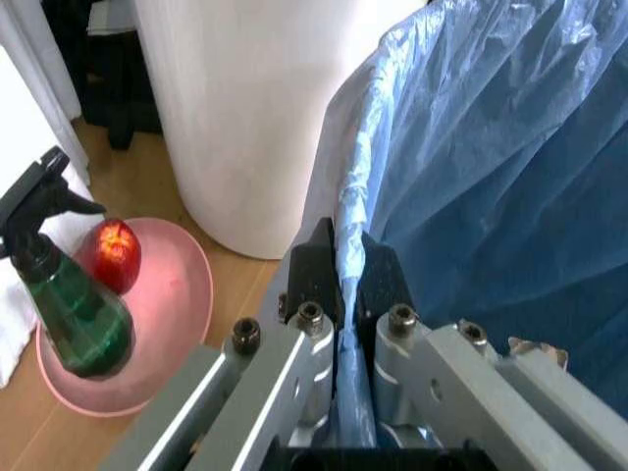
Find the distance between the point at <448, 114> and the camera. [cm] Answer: It's roughly 20.0 centimetres from the lens.
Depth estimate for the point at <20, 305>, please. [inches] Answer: Maybe 14.1 inches.
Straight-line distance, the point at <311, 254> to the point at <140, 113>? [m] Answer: Approximately 0.557 metres.
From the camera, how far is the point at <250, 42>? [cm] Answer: Its depth is about 27.4 centimetres.
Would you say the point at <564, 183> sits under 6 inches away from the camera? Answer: Nope.
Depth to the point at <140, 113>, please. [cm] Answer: 54.9 centimetres.
